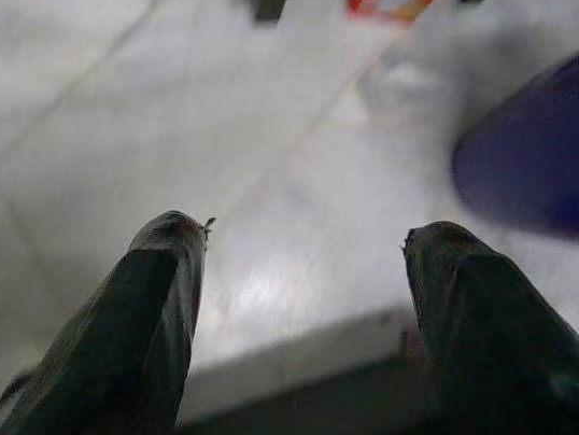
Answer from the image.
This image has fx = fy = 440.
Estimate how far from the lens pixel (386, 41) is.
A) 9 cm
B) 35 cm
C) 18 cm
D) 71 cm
D
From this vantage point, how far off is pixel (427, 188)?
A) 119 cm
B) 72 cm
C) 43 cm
B
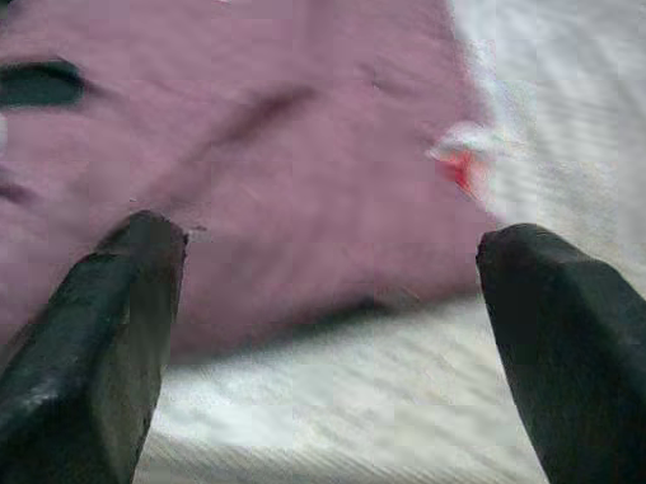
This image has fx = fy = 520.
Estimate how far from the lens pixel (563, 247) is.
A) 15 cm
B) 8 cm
B
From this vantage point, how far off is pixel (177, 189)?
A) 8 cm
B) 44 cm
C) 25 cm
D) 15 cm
C
